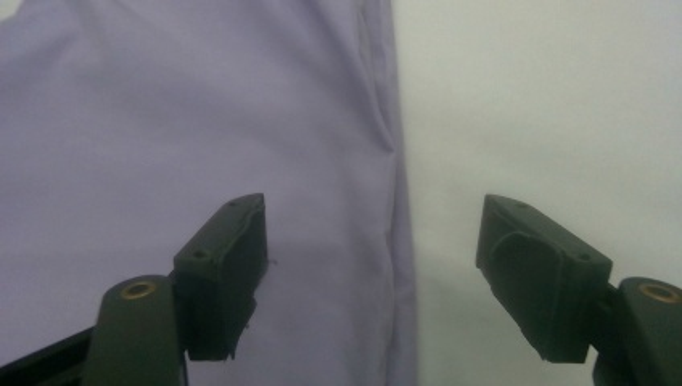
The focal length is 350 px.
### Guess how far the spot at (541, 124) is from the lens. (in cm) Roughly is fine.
15

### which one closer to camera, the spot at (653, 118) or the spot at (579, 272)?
spot at (579, 272)

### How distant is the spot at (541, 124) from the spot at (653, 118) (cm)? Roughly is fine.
5

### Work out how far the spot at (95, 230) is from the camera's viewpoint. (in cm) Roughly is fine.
14

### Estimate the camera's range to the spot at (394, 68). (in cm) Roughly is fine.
17

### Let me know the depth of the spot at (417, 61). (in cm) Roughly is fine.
17

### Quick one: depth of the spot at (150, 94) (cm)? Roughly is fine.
16

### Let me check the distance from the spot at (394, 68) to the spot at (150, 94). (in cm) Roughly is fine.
12

